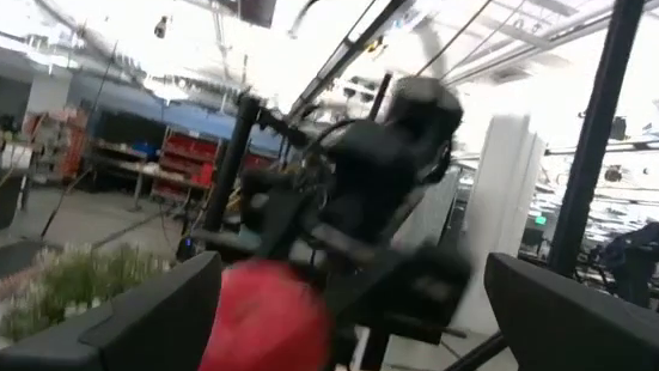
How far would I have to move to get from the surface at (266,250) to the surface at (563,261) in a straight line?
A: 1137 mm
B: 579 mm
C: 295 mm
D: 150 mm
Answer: B: 579 mm
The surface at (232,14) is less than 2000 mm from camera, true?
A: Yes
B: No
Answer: B: No
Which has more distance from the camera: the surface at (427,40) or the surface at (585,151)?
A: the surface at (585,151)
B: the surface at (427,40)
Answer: B: the surface at (427,40)
